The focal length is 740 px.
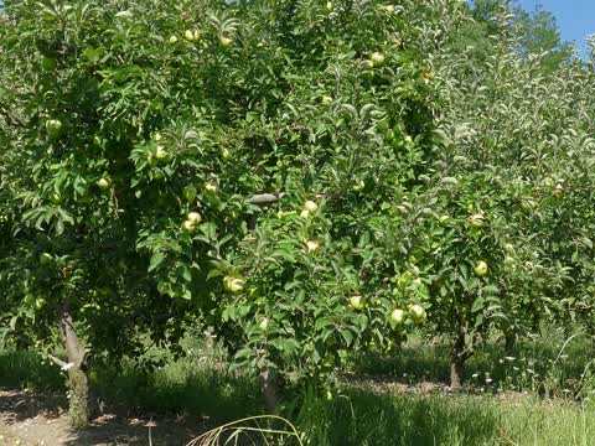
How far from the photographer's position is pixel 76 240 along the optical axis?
5.49 m

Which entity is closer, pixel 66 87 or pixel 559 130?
pixel 66 87

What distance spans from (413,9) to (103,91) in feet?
6.78

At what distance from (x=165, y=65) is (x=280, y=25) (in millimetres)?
1211

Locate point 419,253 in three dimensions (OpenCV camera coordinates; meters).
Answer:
(0.60, 0.15, 3.62)

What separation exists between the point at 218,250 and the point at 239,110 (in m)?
1.27

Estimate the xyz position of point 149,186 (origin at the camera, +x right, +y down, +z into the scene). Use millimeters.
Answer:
(-779, -193, 3960)

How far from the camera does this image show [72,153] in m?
3.99

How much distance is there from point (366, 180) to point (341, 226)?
0.90 feet

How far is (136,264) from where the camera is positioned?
5.09 m

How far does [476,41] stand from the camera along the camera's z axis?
28.3 meters

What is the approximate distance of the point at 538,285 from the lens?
4.78 meters

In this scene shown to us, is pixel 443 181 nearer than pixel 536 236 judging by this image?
Yes

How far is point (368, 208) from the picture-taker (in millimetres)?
3920

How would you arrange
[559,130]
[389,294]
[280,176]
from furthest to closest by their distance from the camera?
[559,130], [280,176], [389,294]

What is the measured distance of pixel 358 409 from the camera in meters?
6.52

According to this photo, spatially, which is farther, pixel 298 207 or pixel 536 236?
pixel 536 236

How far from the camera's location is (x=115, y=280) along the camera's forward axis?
19.4 ft

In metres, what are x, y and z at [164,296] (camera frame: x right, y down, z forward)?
(-1.12, 0.62, 6.30)

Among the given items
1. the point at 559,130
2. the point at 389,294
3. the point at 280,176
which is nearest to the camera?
the point at 389,294

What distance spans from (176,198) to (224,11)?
3.83ft

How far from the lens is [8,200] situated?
5.81 meters

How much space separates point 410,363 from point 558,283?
7.39 metres
